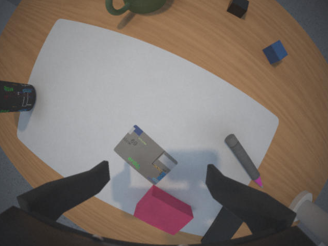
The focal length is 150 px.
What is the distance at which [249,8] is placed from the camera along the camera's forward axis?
0.622ft

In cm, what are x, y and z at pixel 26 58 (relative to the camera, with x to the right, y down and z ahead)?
(-29.8, -13.9, 19.9)

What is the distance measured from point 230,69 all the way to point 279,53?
0.10 meters

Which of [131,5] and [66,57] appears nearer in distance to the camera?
[131,5]

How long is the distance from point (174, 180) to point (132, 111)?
12.4 cm

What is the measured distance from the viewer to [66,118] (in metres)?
0.21

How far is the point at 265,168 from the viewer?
0.716 feet

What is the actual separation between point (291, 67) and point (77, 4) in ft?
1.45

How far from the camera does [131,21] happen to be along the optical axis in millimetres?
196

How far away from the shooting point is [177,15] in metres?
0.19

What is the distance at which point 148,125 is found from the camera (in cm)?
21.1

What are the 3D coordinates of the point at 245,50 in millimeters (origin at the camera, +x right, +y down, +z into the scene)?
(134, -120, 199)

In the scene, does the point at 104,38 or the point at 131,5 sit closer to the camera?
the point at 131,5

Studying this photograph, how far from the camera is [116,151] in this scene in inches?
8.43

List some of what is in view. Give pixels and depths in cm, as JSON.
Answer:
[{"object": "phone", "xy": [222, 226], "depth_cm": 22.1}, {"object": "marker", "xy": [243, 158], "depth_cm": 19.8}, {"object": "cube", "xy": [275, 51], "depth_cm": 17.1}, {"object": "can", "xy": [15, 97], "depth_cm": 15.2}, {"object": "card", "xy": [145, 155], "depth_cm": 21.4}, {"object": "block", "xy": [164, 211], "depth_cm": 19.0}]

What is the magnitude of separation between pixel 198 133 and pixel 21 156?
0.38 metres

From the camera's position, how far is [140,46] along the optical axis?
20.0 cm
